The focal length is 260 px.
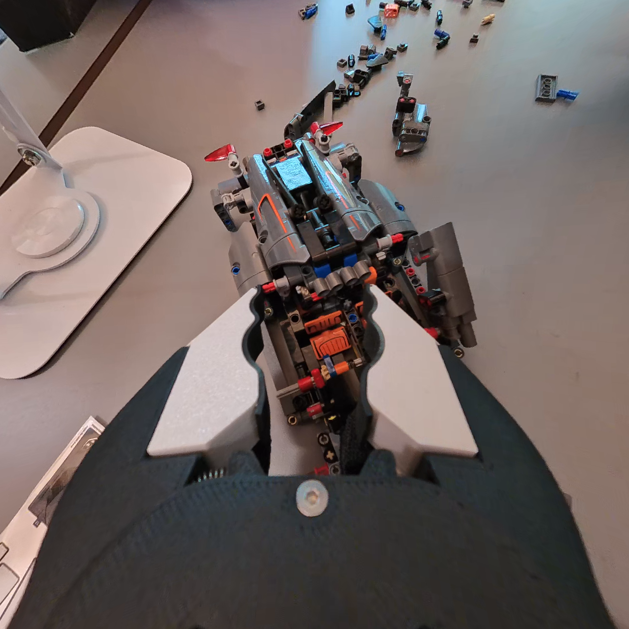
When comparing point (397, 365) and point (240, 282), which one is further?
point (240, 282)

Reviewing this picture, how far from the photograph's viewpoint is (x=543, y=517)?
1.96 inches

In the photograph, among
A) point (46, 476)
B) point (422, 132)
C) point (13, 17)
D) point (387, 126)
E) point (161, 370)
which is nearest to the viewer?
point (161, 370)

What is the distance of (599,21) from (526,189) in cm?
23.6

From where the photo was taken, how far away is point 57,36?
0.338 m

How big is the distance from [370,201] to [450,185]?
104 millimetres

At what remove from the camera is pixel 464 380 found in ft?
0.255

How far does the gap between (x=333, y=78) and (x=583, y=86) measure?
9.22 inches

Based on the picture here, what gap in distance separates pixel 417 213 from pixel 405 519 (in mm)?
218

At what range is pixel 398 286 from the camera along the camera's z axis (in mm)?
161

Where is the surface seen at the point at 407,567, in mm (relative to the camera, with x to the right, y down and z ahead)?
(14, 39, 41)

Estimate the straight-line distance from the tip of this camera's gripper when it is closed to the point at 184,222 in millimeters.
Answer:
156

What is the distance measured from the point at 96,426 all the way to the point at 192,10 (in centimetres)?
49.3

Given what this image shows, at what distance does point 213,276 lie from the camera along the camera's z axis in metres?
0.213

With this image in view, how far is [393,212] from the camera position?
164 millimetres

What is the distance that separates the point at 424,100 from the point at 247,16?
10.12 inches

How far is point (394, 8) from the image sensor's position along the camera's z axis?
292mm

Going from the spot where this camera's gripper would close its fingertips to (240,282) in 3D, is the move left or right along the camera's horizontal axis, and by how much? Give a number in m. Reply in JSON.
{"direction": "left", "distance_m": 0.046}

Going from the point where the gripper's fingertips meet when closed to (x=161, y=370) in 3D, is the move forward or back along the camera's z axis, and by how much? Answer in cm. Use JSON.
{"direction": "back", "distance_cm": 7.0}

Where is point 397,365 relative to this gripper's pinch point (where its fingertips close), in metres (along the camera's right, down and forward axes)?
(0.026, 0.031, -0.068)

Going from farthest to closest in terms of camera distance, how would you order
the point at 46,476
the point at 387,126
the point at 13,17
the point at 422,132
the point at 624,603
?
the point at 13,17 → the point at 387,126 → the point at 422,132 → the point at 46,476 → the point at 624,603

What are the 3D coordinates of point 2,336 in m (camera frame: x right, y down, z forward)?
(-0.245, 0.017, 0.207)

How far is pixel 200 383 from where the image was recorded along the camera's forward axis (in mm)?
77

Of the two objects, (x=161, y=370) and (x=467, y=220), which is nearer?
(x=161, y=370)

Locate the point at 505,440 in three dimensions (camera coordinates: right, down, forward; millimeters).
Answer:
(45, 30, 63)

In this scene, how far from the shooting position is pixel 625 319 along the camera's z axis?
0.579ft

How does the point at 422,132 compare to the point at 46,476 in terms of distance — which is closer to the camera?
the point at 46,476
